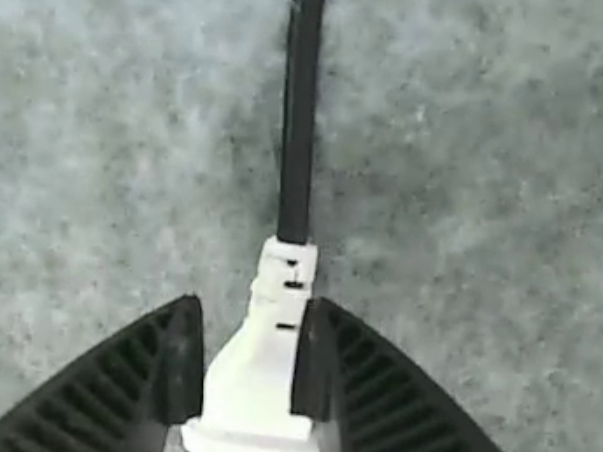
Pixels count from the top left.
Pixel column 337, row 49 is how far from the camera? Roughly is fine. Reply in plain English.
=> Approximately 139 mm.
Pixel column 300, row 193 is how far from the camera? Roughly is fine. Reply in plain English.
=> Approximately 142 mm.
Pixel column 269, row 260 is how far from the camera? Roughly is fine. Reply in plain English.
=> Approximately 146 mm.
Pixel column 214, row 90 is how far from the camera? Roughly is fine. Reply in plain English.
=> Approximately 138 mm.
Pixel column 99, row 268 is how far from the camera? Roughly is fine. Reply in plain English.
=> Approximately 144 mm.
